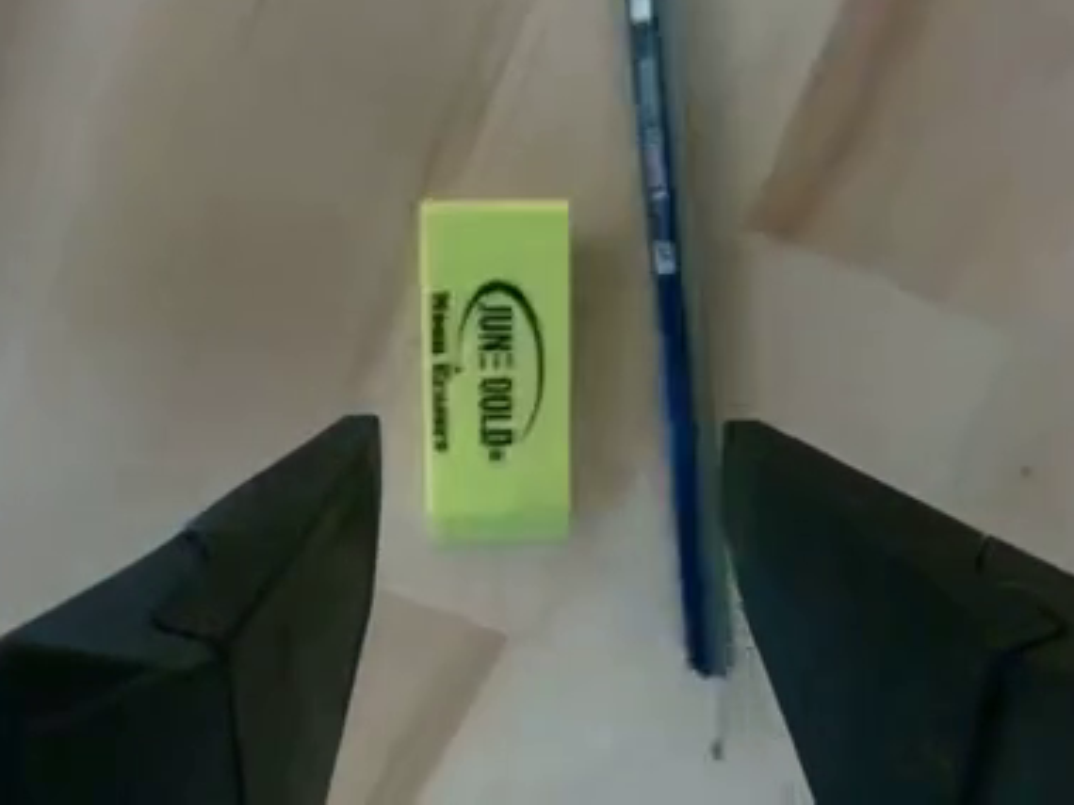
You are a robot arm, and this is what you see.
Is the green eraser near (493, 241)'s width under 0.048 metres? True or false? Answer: True
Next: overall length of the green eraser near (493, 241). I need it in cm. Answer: 4.6 centimetres end to end.
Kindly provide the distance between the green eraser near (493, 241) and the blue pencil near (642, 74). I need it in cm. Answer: Close to 3.0 centimetres.
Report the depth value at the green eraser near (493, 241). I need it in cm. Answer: About 12.0 centimetres.
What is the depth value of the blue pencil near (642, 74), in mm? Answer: The camera is 122 millimetres from the blue pencil near (642, 74).
